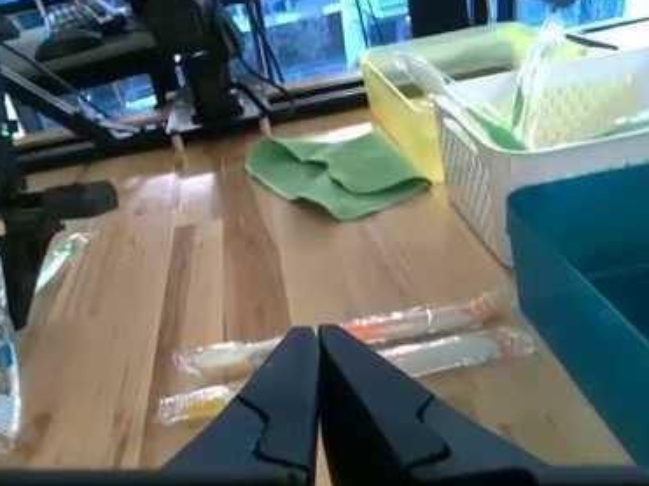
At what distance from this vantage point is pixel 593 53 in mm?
456

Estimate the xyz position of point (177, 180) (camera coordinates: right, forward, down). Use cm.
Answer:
(-15.4, 58.0, -6.5)

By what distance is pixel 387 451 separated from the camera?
0.208 ft

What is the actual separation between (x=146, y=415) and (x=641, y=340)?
237 millimetres

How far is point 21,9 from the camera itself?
3.303m

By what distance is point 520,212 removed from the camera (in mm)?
332

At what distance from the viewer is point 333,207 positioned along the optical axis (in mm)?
474

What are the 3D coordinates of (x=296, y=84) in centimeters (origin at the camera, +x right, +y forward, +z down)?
(-3.9, 76.3, -21.3)

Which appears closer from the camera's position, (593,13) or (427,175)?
(427,175)

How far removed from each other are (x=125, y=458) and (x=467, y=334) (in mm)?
196

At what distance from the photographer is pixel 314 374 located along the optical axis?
0.082 meters

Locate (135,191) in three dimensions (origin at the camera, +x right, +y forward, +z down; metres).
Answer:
(-0.196, 0.573, -0.054)

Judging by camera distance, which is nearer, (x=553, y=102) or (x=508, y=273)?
(x=508, y=273)

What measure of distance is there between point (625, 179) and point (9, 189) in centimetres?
37.4

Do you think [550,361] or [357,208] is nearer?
[550,361]

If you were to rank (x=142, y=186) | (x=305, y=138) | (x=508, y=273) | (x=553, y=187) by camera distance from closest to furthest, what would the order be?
1. (x=553, y=187)
2. (x=508, y=273)
3. (x=142, y=186)
4. (x=305, y=138)

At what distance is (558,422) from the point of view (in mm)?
271

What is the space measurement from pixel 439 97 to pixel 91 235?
1.059 ft

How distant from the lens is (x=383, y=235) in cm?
43.6

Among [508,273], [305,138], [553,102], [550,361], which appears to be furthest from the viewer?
[305,138]

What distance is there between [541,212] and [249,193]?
0.911ft

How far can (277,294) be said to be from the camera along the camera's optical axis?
386 millimetres

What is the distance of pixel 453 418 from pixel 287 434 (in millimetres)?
20
